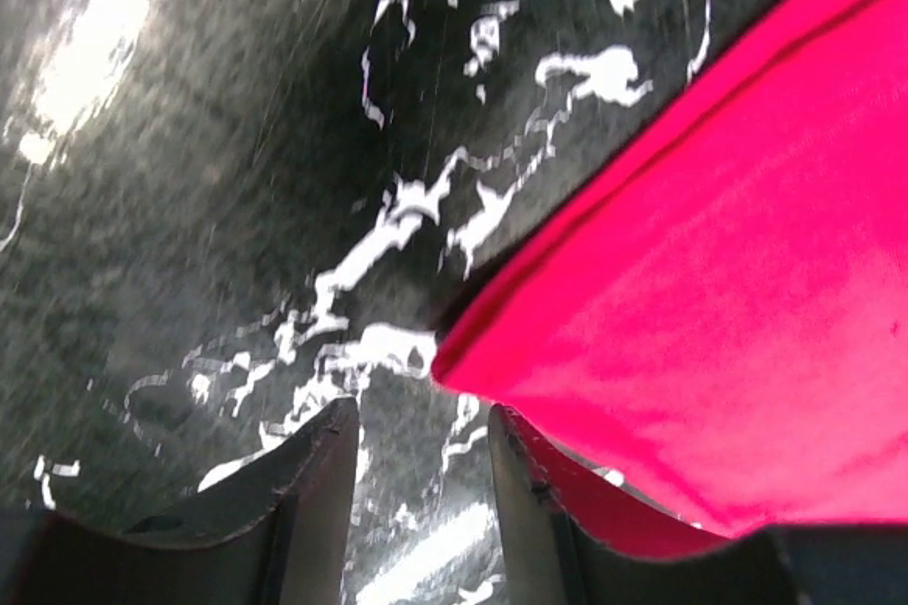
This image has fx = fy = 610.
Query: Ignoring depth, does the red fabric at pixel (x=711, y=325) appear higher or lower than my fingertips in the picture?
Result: higher
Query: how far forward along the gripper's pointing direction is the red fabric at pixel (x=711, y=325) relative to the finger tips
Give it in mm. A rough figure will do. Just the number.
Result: 25
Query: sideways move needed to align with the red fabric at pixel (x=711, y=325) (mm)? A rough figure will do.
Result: right by 75
